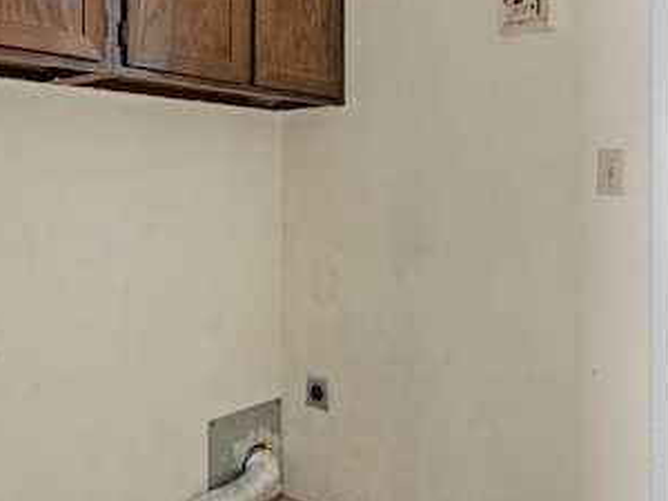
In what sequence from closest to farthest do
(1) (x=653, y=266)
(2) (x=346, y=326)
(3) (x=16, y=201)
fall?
(1) (x=653, y=266)
(3) (x=16, y=201)
(2) (x=346, y=326)

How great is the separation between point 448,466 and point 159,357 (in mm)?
890

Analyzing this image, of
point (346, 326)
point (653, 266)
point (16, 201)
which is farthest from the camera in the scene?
point (346, 326)

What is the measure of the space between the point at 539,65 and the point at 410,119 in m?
0.44

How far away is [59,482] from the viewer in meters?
2.03

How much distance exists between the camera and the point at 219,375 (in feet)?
7.79

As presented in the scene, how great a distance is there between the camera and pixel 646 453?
5.45 ft

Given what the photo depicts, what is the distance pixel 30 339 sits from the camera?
1.96m

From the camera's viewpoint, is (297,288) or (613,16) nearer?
(613,16)

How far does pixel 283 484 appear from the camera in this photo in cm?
256

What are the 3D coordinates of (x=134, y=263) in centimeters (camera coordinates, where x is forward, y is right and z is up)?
(214, -54, -3)

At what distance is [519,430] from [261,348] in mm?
947

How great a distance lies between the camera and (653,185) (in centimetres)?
159

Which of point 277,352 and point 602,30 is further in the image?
point 277,352

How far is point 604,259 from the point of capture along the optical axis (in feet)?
5.58

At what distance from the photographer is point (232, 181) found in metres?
2.37

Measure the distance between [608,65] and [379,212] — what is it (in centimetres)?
83

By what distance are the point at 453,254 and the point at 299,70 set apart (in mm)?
708

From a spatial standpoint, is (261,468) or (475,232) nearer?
(475,232)

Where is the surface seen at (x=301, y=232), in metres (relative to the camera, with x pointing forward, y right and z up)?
(2.45, -0.10, 0.06)

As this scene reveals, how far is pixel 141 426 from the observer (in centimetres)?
219

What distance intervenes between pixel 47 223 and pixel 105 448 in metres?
0.63

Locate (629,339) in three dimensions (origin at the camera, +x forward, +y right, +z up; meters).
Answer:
(1.68, 0.72, -0.22)
